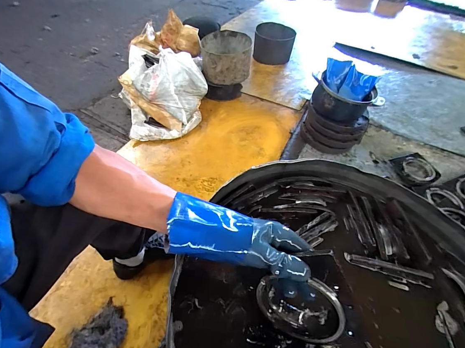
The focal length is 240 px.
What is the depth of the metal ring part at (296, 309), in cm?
34.4
